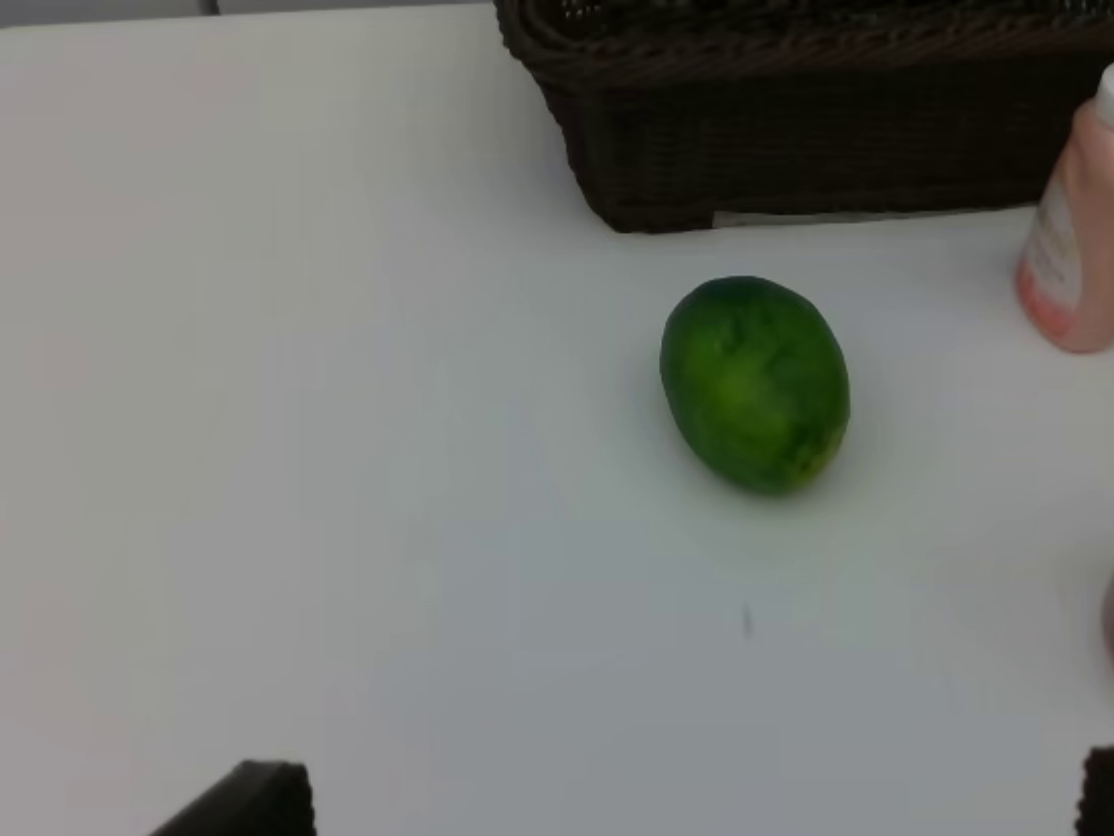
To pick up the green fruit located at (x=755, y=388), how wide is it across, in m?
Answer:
Around 0.064m across.
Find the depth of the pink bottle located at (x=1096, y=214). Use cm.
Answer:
About 44.2cm.
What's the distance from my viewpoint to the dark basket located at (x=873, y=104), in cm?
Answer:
Roughly 47.9cm from the viewpoint.
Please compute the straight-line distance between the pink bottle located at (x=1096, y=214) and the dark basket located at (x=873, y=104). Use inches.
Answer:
Straight line: 3.8in.
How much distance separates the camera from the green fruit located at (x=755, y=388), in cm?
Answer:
Depth: 42.0cm.
